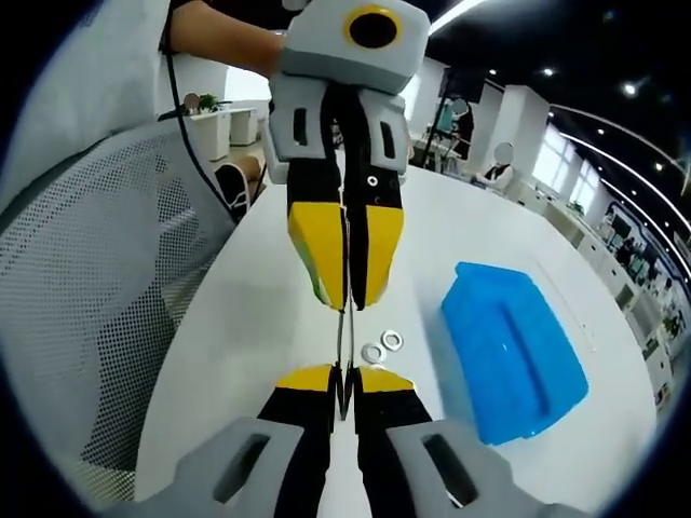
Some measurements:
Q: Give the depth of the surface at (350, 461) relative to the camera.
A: about 10.2 cm
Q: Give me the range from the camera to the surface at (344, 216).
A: about 11.1 cm
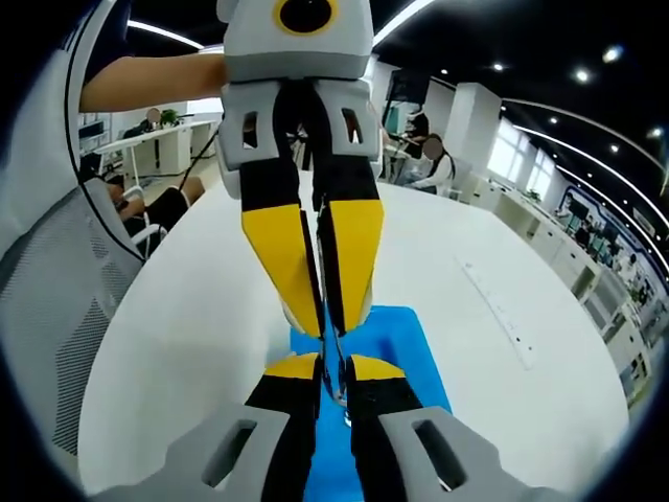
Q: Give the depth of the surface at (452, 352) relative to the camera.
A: about 23.5 cm
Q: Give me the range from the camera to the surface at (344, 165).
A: about 8.7 cm
